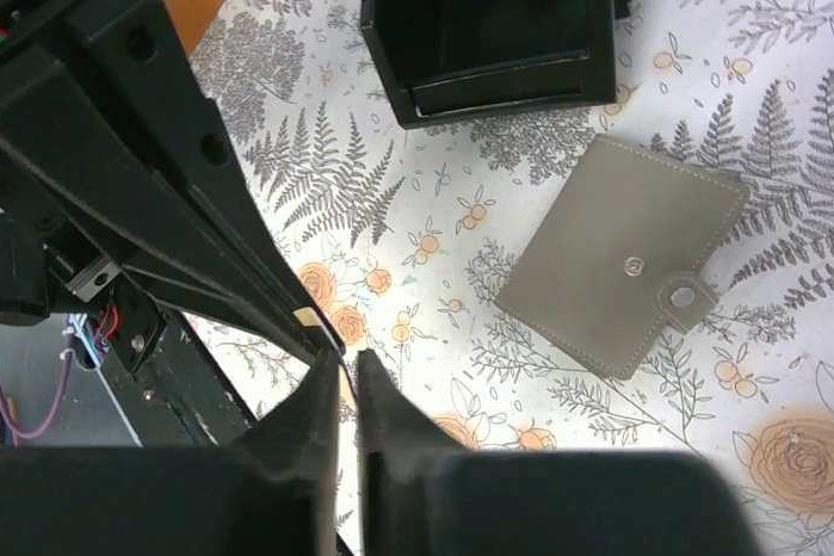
would 40 cm of forward travel leave the gripper short of the black tray at 475,78 -> no
left/right distance from the fingertips to the black tray at 475,78 -> right: 6.6 cm
